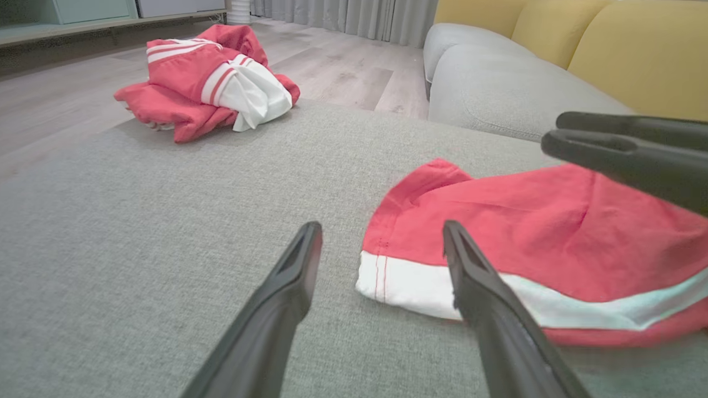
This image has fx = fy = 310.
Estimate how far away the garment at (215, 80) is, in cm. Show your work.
Actual size ~ 14.8 cm
Endpoints: (123, 104), (267, 68)
Size in the image = sqrt((267 - 123)**2 + (104 - 68)**2) = 148 px
Depth = focal length * actual size / size in the image = 310 * 14.8 / 148 = 31.0 cm
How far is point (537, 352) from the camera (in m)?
0.06
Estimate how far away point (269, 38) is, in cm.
252.1
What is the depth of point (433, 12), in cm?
316.7
